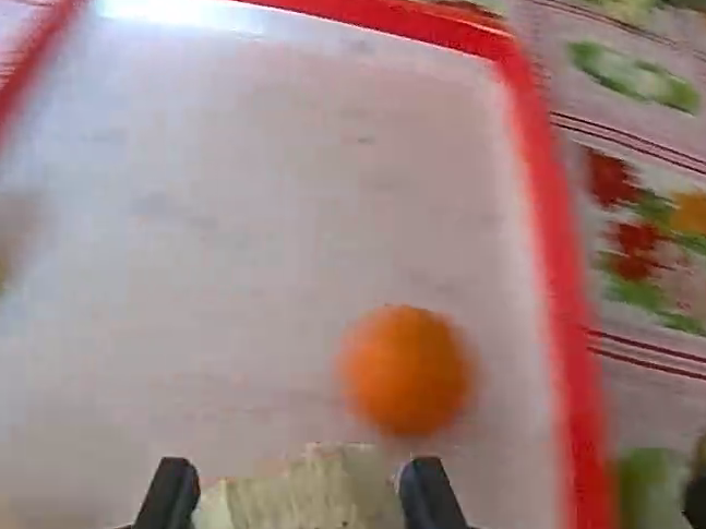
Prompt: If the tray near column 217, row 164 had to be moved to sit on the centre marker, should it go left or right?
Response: right

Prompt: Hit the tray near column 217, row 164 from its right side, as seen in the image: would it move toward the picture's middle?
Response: no

